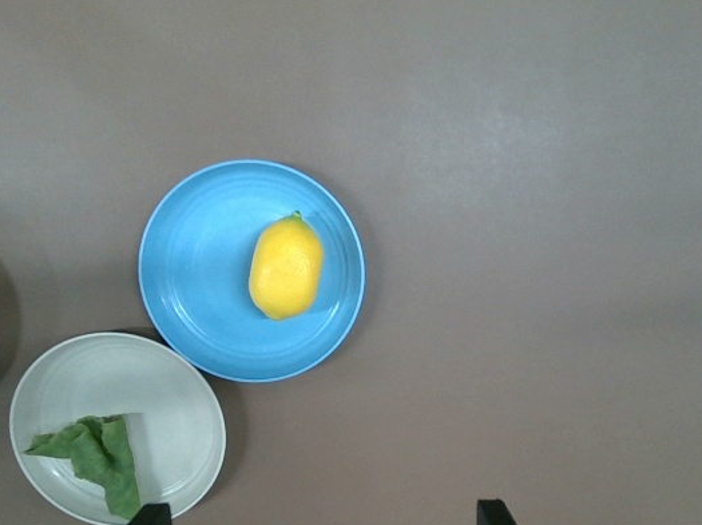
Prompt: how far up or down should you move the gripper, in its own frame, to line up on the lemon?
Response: A correction of 8.5 cm up.

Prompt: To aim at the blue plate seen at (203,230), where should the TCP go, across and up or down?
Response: It needs 12.7 cm to the left and 10.5 cm up.

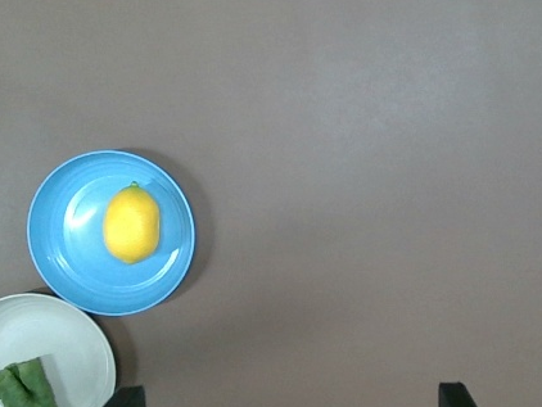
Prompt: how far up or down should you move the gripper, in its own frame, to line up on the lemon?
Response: A correction of 0.9 cm up.

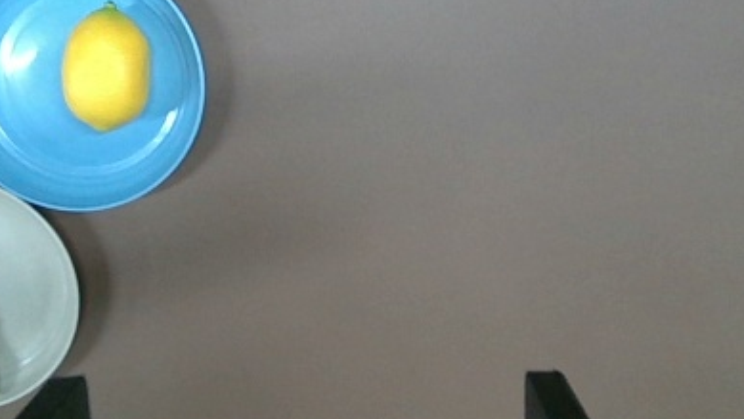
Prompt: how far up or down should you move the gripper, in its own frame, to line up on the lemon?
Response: A correction of 5.1 cm up.

